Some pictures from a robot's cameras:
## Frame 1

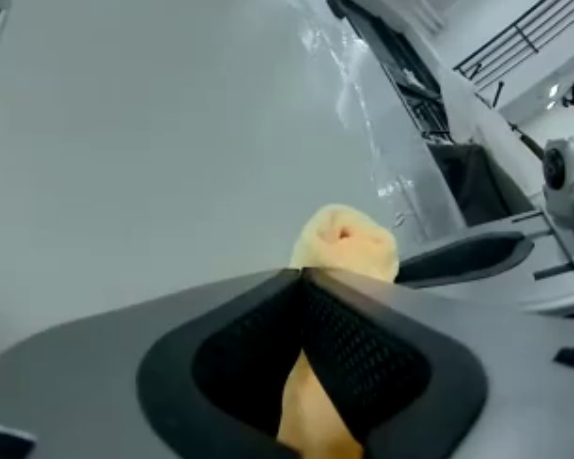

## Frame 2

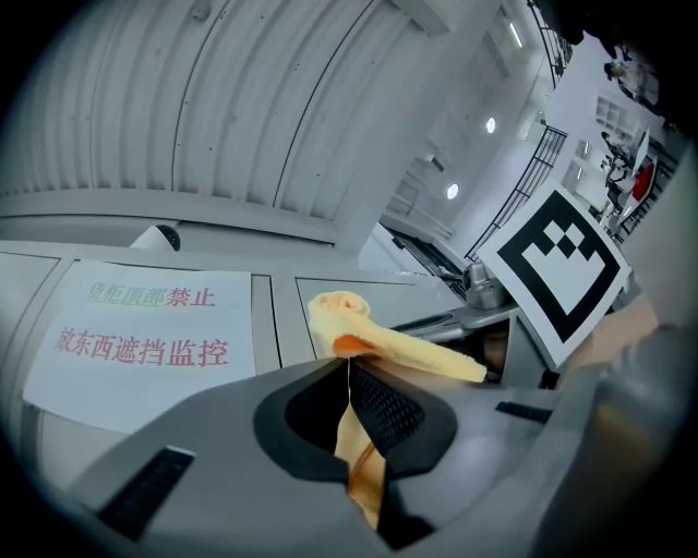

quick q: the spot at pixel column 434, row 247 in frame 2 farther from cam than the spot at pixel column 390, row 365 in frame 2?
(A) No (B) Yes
(B) Yes
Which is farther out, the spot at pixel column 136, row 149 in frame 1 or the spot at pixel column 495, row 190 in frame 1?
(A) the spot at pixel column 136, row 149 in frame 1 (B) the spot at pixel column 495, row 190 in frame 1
(B) the spot at pixel column 495, row 190 in frame 1
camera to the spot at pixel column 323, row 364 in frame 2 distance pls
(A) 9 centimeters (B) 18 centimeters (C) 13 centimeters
(A) 9 centimeters
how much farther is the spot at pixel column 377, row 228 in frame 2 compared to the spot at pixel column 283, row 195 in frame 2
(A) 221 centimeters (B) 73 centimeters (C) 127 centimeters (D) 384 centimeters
(C) 127 centimeters
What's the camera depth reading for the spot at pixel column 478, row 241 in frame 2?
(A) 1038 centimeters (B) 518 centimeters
(B) 518 centimeters
